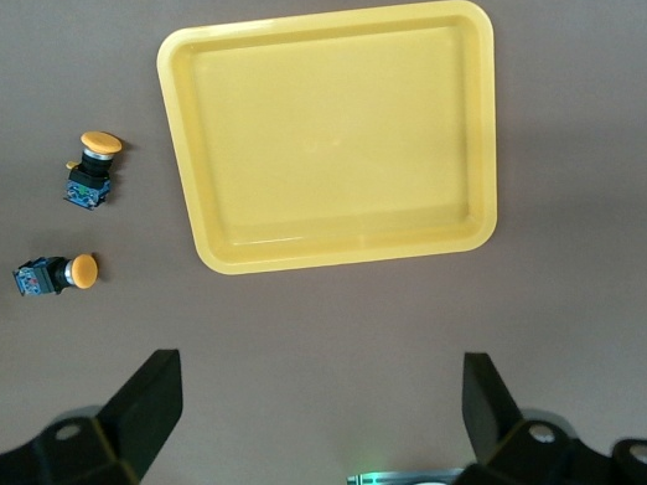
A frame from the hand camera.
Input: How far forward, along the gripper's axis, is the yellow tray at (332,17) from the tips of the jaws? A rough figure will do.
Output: Along the tool axis, the yellow tray at (332,17) sits beyond the tool tip by 33 cm.
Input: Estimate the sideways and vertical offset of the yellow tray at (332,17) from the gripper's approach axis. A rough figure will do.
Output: The in-plane displacement from the gripper axis to the yellow tray at (332,17) amounts to 1 cm left and 19 cm up.
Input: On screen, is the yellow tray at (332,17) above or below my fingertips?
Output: In the camera image, the yellow tray at (332,17) is above the fingertips.
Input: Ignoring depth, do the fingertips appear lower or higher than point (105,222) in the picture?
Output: In the picture, the fingertips appear lower than point (105,222).
